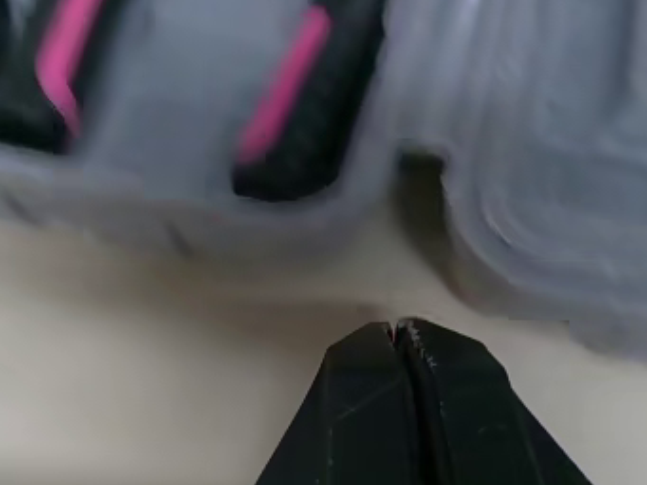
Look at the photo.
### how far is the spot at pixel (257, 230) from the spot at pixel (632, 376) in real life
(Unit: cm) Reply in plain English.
The spot at pixel (632, 376) and the spot at pixel (257, 230) sit about 5.8 cm from each other.

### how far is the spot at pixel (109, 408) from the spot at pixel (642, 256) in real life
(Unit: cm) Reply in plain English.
The spot at pixel (642, 256) and the spot at pixel (109, 408) sit about 7.5 cm from each other.

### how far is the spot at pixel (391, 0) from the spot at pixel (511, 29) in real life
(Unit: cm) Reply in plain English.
The spot at pixel (511, 29) and the spot at pixel (391, 0) sit about 2.1 cm from each other.

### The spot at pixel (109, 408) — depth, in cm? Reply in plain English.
The camera is separated from the spot at pixel (109, 408) by 10.5 cm.

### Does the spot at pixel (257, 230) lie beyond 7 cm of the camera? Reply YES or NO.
YES.

